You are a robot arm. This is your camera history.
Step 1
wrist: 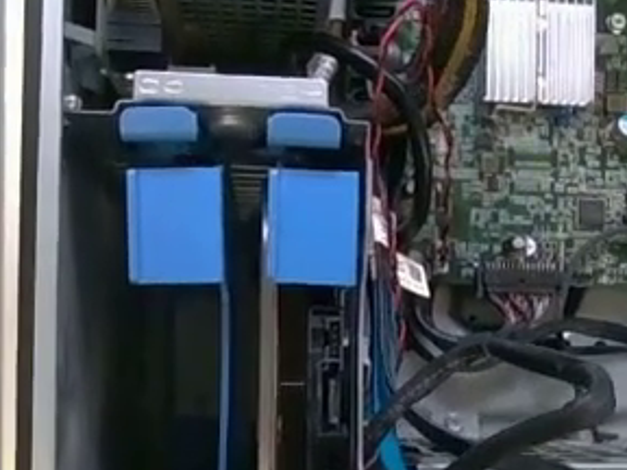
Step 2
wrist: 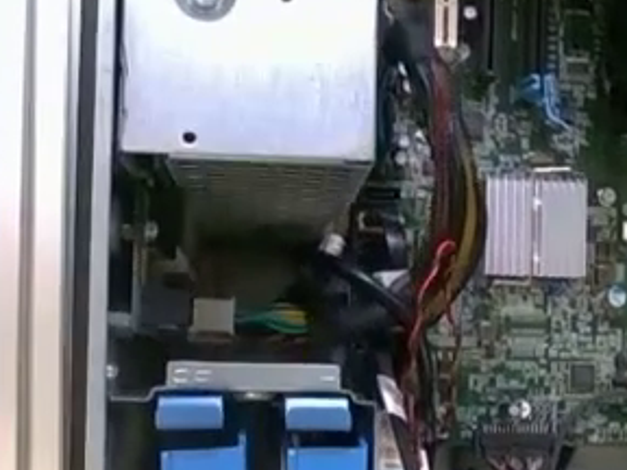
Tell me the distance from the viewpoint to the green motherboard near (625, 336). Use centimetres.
36.5 cm
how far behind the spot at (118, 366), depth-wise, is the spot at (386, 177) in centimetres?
14.4 cm
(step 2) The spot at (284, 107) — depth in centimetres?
21.6 cm
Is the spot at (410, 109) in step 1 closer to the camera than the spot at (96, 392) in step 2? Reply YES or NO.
NO
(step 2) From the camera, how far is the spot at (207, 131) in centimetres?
21.3 cm
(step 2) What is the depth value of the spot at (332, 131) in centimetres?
21.6 cm
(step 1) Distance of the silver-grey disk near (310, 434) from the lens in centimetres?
19.5 cm
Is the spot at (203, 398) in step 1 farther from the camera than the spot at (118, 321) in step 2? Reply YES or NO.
YES
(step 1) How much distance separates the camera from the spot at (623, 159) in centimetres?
35.2 cm
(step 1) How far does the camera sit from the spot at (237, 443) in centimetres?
22.3 cm
